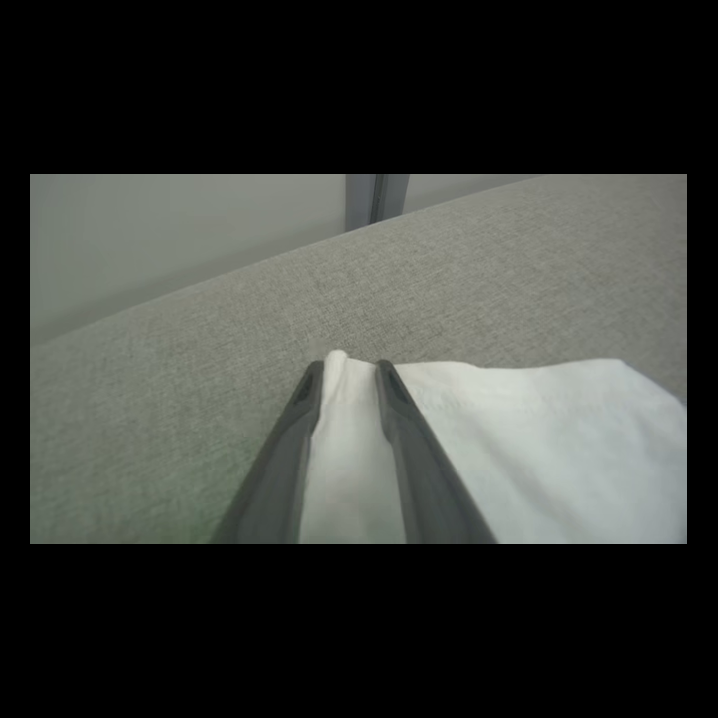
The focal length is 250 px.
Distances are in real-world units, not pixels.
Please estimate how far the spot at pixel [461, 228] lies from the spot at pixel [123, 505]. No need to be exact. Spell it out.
Eighteen centimetres.
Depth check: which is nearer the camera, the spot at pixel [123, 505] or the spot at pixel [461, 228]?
The spot at pixel [123, 505].
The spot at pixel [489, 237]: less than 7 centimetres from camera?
No.
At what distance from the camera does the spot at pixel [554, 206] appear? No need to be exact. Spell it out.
Fourteen centimetres.
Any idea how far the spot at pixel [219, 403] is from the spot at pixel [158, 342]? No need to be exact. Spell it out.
Four centimetres.
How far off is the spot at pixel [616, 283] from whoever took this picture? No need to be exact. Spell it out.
Twelve centimetres.
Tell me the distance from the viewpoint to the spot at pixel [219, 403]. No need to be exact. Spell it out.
Nine centimetres.
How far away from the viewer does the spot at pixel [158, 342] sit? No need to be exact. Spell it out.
Ten centimetres.
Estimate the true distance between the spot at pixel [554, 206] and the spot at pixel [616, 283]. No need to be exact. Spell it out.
Six centimetres.
